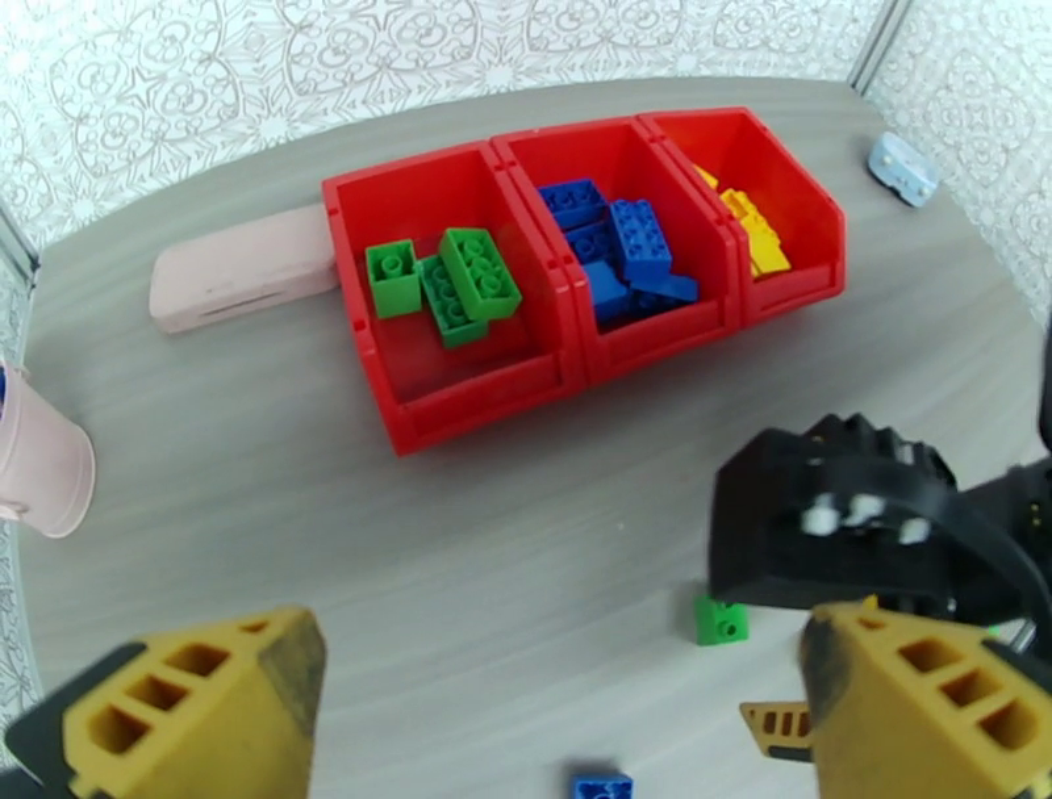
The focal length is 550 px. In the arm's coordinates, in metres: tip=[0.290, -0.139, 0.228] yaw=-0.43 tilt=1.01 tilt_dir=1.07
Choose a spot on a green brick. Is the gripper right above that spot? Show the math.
Green brick: at (487, 289)
Spot straight below the gripper: (505, 664)
Offset right in the image ≈ -0.020 m
Offset up in the image ≈ 0.216 m
Image right, in the arm's axes = (cos(yaw), sin(yaw)) = (cos(-0.43), sin(-0.43)) = (0.909, -0.417)
Image up, in the arm's axes = (-sin(yaw), cos(yaw)) = (0.417, 0.909)
Move = offset right × image right + offset up × image up = -0.020 × (0.909, -0.417) + 0.216 × (0.417, 0.909) = (0.072, 0.205) m
Goal = tip + move = (0.290, -0.139) + (0.072, 0.205) = (0.362, 0.066) m
Length of the move = √(0.072² + 0.205²) = 0.217 m
Lined up (within 0.02 m)? 0.217 ≥ 0.02, so no
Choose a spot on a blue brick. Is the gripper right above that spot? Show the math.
Blue brick: at (575, 204)
Spot straight below the gripper: (505, 664)
Offset right in the image ≈ 0.041 m
Offset up in the image ≈ 0.323 m
Image right, in the arm's axes = (cos(yaw), sin(yaw)) = (cos(-0.43), sin(-0.43)) = (0.909, -0.417)
Image up, in the arm's axes = (-sin(yaw), cos(yaw)) = (0.417, 0.909)
Move = offset right × image right + offset up × image up = 0.041 × (0.909, -0.417) + 0.323 × (0.417, 0.909) = (0.172, 0.277) m
Goal = tip + move = (0.290, -0.139) + (0.172, 0.277) = (0.462, 0.138) m
Length of the move = √(0.172² + 0.277²) = 0.326 m
Lined up (within 0.02 m)? 0.326 ≥ 0.02, so no
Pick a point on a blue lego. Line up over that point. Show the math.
Blue lego: at (612, 295)
Spot straight below the gripper: (505, 664)
Offset right in the image ≈ 0.060 m
Offset up in the image ≈ 0.226 m
Image right, in the arm's axes = (cos(yaw), sin(yaw)) = (cos(-0.43), sin(-0.43)) = (0.909, -0.417)
Image up, in the arm's axes = (-sin(yaw), cos(yaw)) = (0.417, 0.909)
Move = offset right × image right + offset up × image up = 0.060 × (0.909, -0.417) + 0.226 × (0.417, 0.909) = (0.149, 0.180) m
Goal = tip + move = (0.290, -0.139) + (0.149, 0.180) = (0.439, 0.041) m
Length of the move = √(0.149² + 0.180²) = 0.234 m
Lined up to begin with (within 0.02 m)? 0.234 ≥ 0.02, so no
